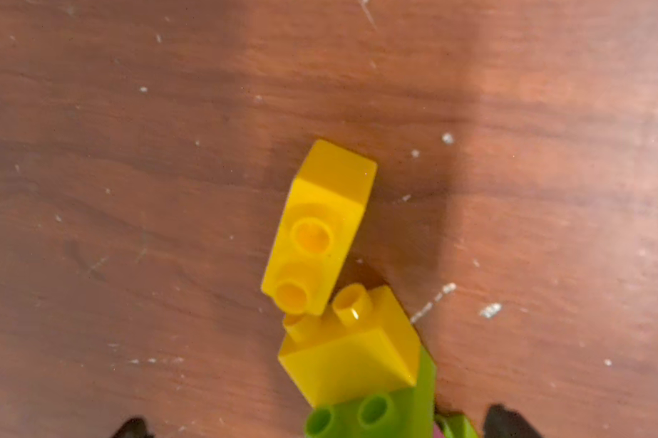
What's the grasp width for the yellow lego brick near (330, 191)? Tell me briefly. Roughly 0.016 m.
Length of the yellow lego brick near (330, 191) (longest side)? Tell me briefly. Around 0.039 m long.
